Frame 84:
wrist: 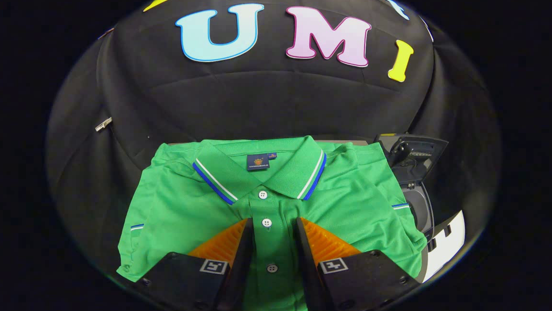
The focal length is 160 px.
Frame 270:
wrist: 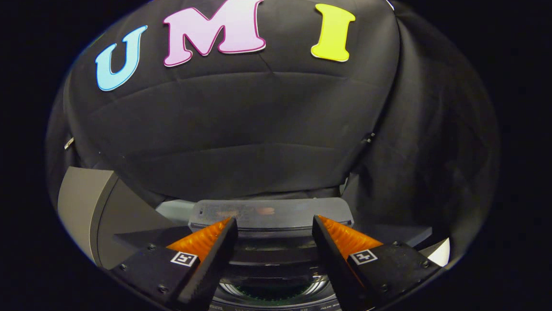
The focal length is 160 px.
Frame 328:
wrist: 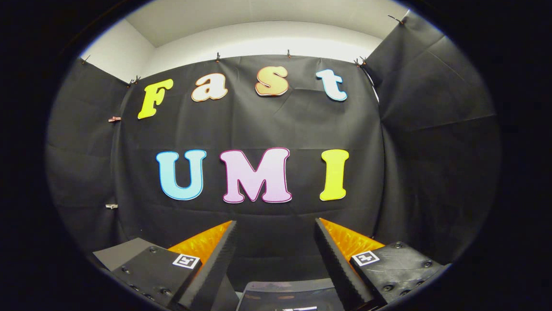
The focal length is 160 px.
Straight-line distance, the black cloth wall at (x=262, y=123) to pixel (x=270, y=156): 0.20 m.
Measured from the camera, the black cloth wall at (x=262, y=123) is 0.80 m away.
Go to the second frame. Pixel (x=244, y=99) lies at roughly 0.53 m from the camera.
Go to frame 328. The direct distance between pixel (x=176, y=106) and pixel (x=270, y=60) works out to 0.67 m.
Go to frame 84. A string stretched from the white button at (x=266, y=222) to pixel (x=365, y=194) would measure 0.12 m.
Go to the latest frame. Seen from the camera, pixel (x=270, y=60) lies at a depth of 0.85 m.
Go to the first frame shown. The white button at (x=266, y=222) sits 0.14 m from the camera.
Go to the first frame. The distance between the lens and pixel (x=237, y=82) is 0.54 m.
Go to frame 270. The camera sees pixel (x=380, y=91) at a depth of 0.56 m.
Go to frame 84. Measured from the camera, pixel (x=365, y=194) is 0.17 m away.
